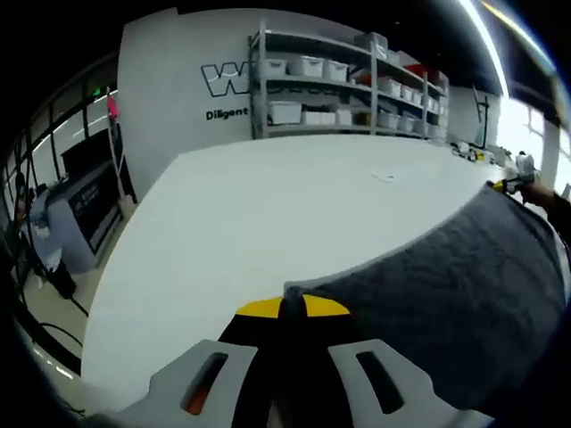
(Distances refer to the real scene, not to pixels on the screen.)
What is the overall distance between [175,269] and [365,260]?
0.176 m

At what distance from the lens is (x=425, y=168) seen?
432 mm

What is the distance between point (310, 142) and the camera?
0.680 m

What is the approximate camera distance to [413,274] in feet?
0.417

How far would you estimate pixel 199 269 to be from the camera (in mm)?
153

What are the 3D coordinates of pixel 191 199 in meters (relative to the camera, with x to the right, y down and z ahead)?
(-0.159, -0.022, 0.280)

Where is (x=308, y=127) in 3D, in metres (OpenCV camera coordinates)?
(0.220, -0.988, 2.020)

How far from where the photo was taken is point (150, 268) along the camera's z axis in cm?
14.7

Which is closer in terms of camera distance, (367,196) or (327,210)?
(327,210)

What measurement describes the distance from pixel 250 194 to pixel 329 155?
0.970 ft

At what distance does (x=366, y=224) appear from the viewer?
20.8cm

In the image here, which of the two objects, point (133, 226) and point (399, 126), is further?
point (399, 126)

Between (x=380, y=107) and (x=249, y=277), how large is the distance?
378.3 centimetres

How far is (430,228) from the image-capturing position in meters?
0.191

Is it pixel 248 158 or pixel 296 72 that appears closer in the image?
pixel 248 158

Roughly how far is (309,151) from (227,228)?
0.406 m

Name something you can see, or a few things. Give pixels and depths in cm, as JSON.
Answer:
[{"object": "white table", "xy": [268, 205], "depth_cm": 25.3}]

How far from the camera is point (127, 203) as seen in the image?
63.76 inches
